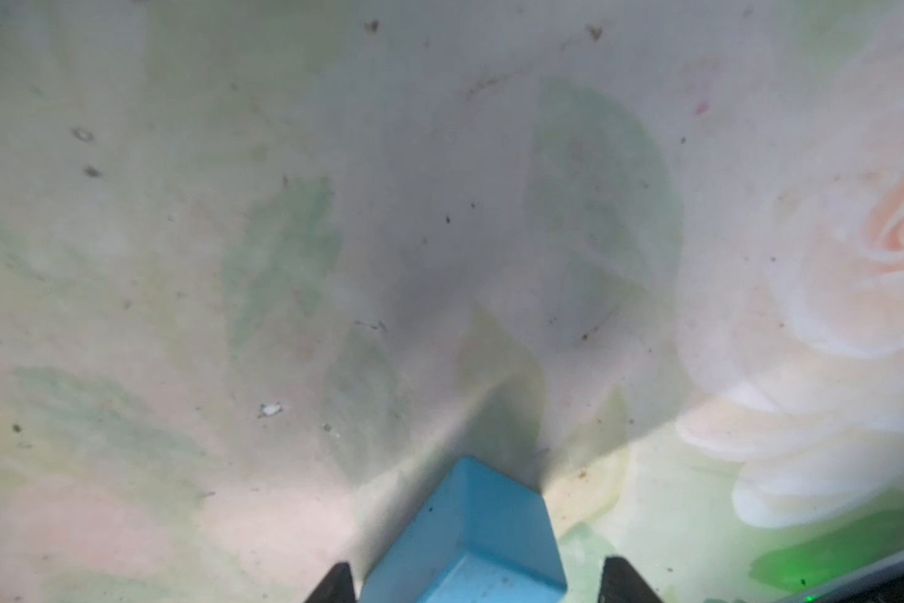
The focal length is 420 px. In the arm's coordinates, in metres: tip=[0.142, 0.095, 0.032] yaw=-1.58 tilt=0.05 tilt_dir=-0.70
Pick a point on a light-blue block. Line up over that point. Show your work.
Light-blue block: pixel (456, 596)
Going straight down, the gripper lands at: (469, 571)
Offset right in the picture ≈ -0.003 m
Offset up in the picture ≈ 0.001 m
Picture right, in the arm's axes = (cos(yaw), sin(yaw)) = (cos(-1.58), sin(-1.58)) = (-0.009, -1.000)
Picture up, in the arm's axes = (-sin(yaw), cos(yaw)) = (1.000, -0.009)
Move = offset right · picture right + offset up · picture up = -0.003 · (-0.009, -1.000) + 0.001 · (1.000, -0.009) = (0.001, 0.003) m
New position = tip + move = (0.142, 0.095) + (0.001, 0.003) = (0.143, 0.098) m
Length of the move = √(0.001² + 0.003²) = 0.003 m
Lined up already (within 0.02 m)? 0.003 < 0.02, so yes
